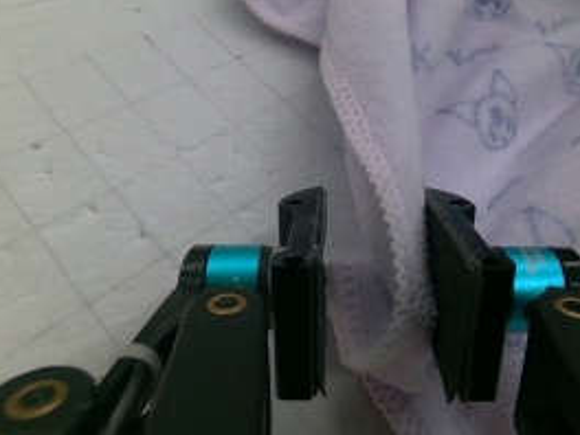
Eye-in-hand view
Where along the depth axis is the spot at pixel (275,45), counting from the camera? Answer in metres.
About 0.168 m.
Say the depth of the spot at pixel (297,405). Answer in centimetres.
About 10.3 cm.
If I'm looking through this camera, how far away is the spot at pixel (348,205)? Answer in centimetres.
About 12.3 cm.
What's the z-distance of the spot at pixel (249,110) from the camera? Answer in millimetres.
About 148 mm.
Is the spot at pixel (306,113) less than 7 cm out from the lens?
No.
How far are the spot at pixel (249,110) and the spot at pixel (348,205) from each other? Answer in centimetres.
About 4.8 cm.
